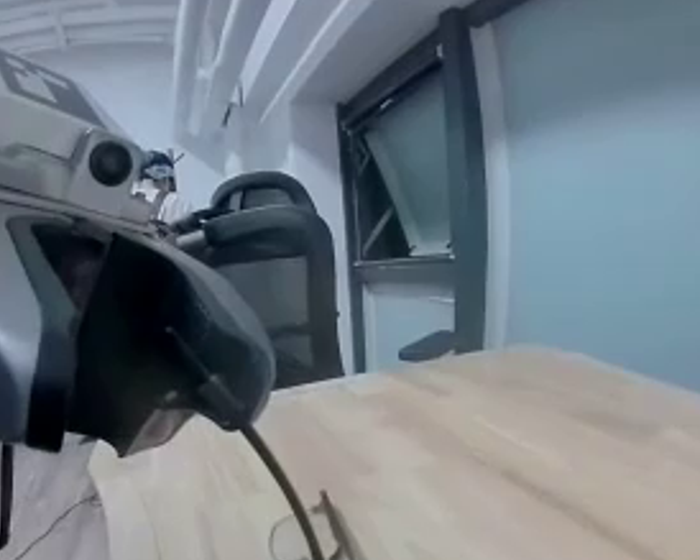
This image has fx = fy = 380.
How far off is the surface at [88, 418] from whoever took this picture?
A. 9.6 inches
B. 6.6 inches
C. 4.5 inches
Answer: C.
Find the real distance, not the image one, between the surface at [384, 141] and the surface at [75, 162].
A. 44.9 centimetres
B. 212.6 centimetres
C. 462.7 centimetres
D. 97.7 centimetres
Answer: B.
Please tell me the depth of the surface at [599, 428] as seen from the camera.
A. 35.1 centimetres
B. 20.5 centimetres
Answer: A.
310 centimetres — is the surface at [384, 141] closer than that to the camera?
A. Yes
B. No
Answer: A.
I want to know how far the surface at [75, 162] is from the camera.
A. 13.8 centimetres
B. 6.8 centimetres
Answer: A.
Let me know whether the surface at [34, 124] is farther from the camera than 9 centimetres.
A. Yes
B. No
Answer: A.
